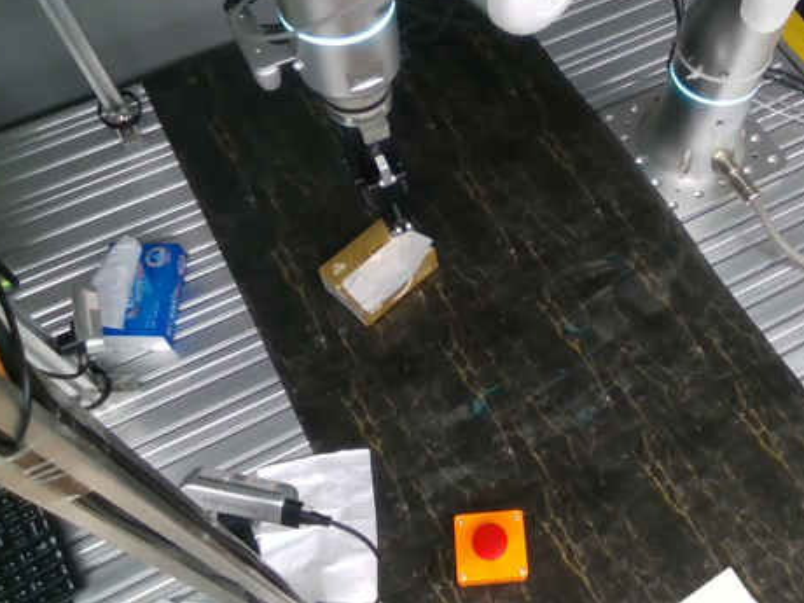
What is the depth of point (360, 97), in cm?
74.3
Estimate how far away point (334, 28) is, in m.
0.665
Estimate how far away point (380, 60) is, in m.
0.720
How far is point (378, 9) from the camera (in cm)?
67.6
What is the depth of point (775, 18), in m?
0.956
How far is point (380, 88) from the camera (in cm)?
74.7
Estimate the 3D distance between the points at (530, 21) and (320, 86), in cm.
21.0
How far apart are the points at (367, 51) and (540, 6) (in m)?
0.163
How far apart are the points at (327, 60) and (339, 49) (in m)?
0.021
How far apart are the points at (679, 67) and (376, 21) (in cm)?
52.7
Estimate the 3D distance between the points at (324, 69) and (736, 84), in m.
0.575
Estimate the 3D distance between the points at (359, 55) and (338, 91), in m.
0.048
